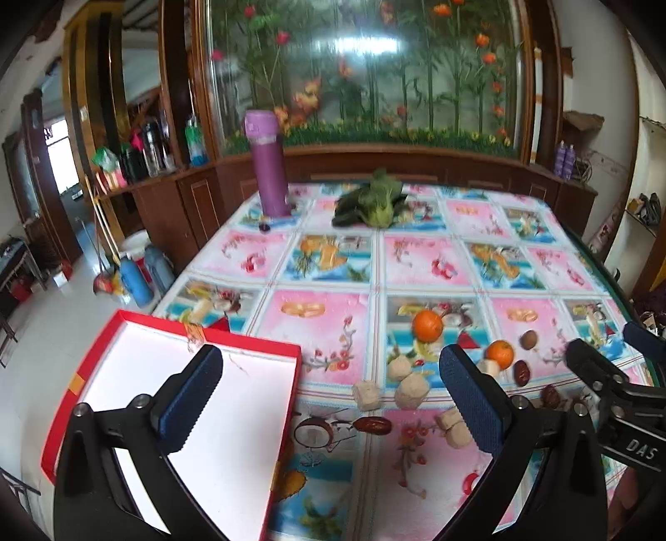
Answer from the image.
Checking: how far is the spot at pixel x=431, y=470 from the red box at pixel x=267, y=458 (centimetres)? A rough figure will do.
Around 13 cm
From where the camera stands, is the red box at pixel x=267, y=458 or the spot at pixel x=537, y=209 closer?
The red box at pixel x=267, y=458
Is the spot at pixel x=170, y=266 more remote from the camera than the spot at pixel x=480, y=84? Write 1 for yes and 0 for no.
1
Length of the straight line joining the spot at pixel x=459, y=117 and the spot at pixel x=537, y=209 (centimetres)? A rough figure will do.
Around 91 cm
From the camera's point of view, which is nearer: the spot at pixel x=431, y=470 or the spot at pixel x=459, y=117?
The spot at pixel x=431, y=470
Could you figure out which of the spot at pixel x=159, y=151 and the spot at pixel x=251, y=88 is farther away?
The spot at pixel x=159, y=151
